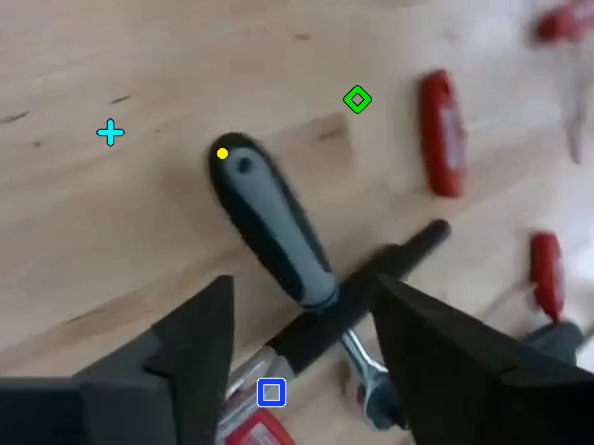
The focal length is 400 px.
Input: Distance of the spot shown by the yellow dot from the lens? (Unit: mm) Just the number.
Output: 130
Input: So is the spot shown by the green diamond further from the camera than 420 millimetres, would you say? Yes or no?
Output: No.
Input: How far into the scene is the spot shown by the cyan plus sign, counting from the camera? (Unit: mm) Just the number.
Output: 149
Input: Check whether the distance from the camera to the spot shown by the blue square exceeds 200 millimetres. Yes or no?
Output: No.
